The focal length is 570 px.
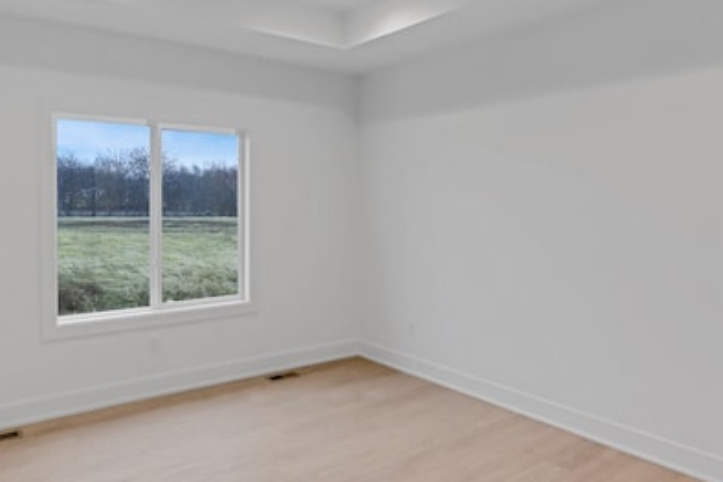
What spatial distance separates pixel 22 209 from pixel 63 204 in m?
0.30

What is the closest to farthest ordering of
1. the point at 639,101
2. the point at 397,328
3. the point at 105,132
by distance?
the point at 639,101
the point at 105,132
the point at 397,328

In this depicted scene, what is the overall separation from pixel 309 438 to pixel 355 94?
3035 millimetres

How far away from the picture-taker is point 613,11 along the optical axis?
323cm

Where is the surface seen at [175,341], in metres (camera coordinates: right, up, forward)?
(-1.37, -0.73, 4.20)

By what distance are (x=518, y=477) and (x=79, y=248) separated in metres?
3.12

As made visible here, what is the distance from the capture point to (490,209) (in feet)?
13.1

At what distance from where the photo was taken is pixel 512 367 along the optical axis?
3915 millimetres

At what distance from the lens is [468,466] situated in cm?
308

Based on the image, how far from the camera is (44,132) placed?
3.58m

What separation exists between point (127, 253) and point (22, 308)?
30.2 inches

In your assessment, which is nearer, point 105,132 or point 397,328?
point 105,132

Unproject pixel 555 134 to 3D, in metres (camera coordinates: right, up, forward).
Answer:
(1.23, 0.68, 3.59)

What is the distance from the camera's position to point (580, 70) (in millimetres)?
3423

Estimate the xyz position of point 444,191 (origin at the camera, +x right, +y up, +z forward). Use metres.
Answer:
(0.64, 0.39, 4.36)

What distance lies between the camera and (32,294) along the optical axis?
142 inches

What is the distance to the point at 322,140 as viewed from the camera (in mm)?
4911

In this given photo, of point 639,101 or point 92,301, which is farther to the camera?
point 92,301

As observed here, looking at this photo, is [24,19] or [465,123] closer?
[24,19]

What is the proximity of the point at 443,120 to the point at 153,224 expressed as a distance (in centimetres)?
232

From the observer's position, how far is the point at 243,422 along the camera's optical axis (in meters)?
3.65

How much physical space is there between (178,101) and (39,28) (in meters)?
0.96

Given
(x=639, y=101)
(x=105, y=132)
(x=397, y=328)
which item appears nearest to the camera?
(x=639, y=101)
